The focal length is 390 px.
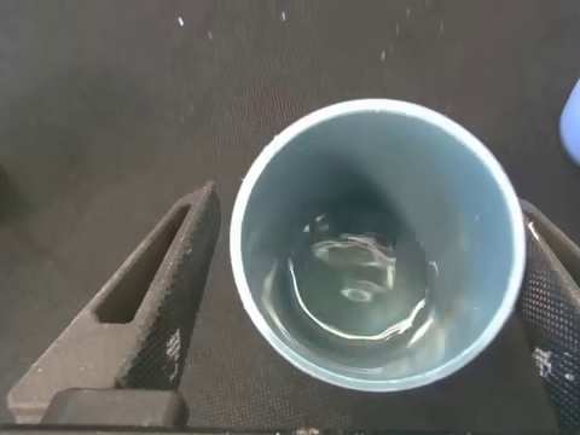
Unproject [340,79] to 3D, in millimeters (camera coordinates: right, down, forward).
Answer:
(29, -80, 226)

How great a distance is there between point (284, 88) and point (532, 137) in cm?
14.1

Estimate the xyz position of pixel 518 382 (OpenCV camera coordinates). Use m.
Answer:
(0.106, 0.077, 0.171)

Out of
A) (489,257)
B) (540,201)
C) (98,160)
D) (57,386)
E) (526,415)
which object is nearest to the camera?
(57,386)

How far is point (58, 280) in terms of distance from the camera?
209mm

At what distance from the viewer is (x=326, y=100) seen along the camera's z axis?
223 mm

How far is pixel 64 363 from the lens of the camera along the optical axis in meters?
0.072

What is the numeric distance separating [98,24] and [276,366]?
0.735 feet

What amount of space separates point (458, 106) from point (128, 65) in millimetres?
194

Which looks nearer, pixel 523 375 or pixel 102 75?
pixel 523 375

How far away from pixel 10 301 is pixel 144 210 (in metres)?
0.078

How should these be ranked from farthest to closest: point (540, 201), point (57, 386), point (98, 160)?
point (98, 160) → point (540, 201) → point (57, 386)

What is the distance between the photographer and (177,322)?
0.089 m

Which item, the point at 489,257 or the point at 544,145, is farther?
the point at 544,145

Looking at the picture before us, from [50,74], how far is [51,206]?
0.082 m

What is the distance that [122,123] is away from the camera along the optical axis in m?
0.232

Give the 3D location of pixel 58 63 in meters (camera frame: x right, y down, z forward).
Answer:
(-0.136, -0.091, 0.244)

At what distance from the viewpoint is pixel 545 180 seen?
19.6cm

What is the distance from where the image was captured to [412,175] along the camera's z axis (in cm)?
10.9

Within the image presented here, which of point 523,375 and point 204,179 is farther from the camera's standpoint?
point 204,179

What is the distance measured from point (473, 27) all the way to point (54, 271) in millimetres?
268

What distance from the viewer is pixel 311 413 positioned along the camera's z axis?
178 mm

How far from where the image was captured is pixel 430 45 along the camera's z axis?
226mm
